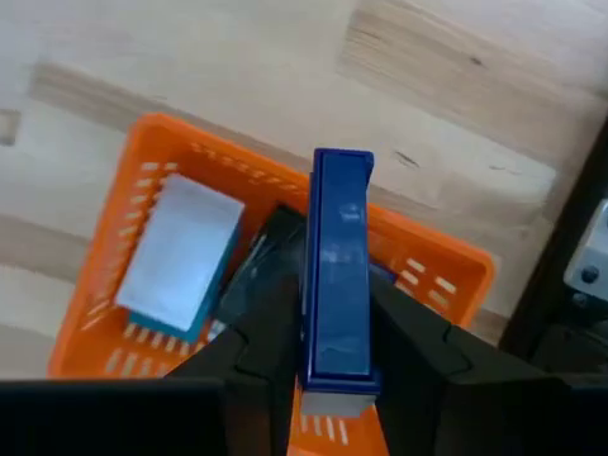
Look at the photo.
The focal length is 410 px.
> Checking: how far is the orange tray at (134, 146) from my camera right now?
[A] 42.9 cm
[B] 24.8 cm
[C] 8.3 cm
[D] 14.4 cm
[D] 14.4 cm
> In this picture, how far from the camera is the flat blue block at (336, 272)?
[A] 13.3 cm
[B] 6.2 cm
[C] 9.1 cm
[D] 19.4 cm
[C] 9.1 cm
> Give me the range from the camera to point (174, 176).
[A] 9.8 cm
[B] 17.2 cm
[B] 17.2 cm
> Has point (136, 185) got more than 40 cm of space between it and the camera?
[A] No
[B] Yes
[A] No
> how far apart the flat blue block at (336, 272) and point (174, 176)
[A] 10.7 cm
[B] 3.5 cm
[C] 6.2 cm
[A] 10.7 cm
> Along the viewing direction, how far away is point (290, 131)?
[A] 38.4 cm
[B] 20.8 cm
[B] 20.8 cm
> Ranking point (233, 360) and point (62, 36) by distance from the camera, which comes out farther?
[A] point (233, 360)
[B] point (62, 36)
[B] point (62, 36)
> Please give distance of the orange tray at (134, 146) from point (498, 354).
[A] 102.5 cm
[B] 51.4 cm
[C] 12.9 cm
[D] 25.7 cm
[C] 12.9 cm
